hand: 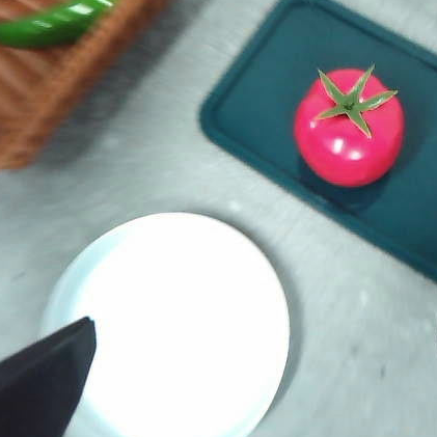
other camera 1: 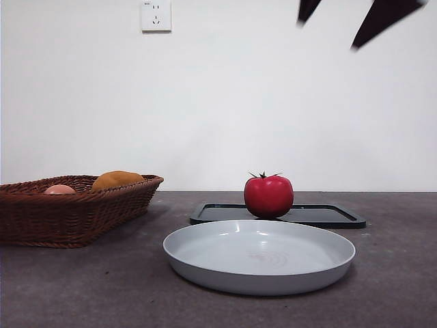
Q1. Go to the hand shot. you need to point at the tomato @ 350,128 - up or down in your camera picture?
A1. up

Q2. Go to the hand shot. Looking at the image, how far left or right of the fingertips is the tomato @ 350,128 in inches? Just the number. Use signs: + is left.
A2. -2.2

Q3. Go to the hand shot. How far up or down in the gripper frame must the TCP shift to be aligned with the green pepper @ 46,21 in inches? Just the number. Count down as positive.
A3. -3.3

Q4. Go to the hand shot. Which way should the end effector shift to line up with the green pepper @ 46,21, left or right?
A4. left

